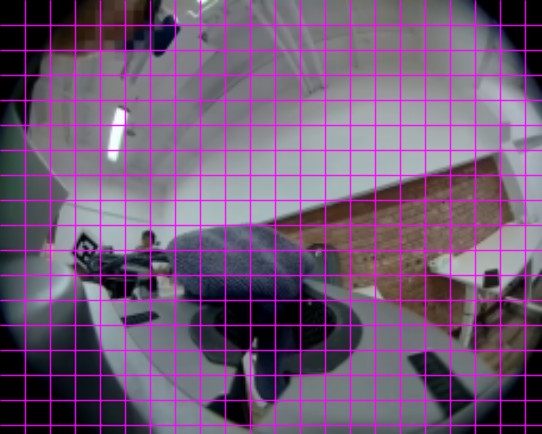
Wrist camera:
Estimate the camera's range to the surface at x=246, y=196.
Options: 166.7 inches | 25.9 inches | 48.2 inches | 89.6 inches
48.2 inches
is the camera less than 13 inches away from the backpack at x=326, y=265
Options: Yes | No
No
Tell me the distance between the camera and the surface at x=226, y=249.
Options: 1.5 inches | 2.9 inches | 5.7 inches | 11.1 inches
2.9 inches
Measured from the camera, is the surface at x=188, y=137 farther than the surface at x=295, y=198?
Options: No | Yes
Yes
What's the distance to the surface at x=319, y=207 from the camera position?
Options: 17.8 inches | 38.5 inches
38.5 inches
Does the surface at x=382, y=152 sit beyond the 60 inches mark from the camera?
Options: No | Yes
No
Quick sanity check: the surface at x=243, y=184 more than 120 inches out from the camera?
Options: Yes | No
No
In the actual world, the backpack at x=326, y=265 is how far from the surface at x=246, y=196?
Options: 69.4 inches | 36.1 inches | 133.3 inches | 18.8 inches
36.1 inches
